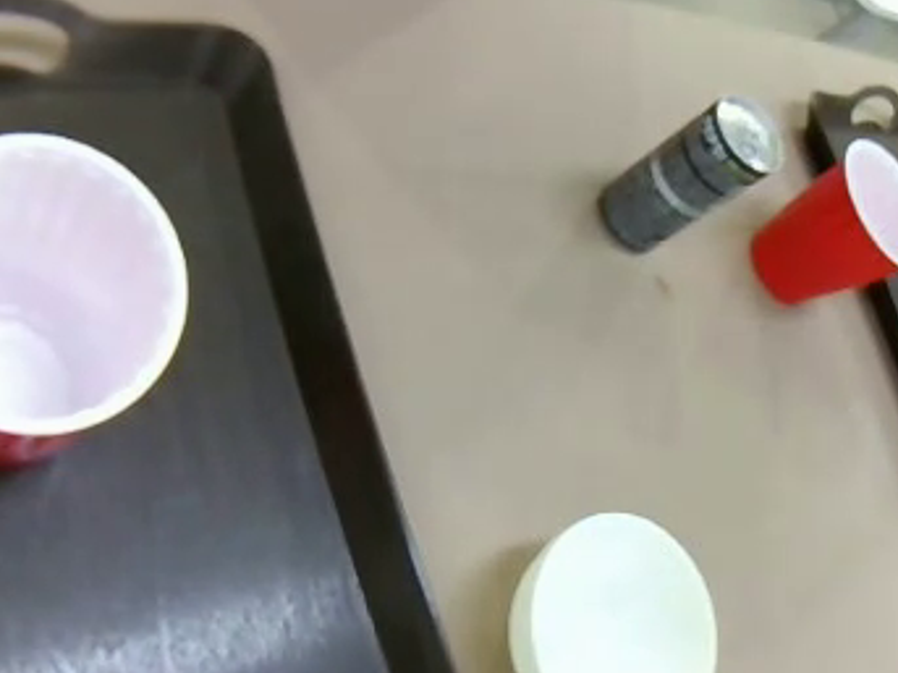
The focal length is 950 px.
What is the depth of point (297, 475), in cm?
40.5
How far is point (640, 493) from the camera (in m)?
0.535
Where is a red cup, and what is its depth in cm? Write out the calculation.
Pixel: (857, 229)
Edges: (802, 194), (883, 279)
Size in pixels = √((883 − 802)² + (279 − 194)²) = 117 px
Actual size ≈ 8.0 cm
Distance from the camera = focal length × actual size ÷ size in pixels = 950 × 8.0 ÷ 117 = 65.0 cm
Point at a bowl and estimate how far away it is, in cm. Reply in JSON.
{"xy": [613, 616], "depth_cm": 43.6}
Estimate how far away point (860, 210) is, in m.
0.586
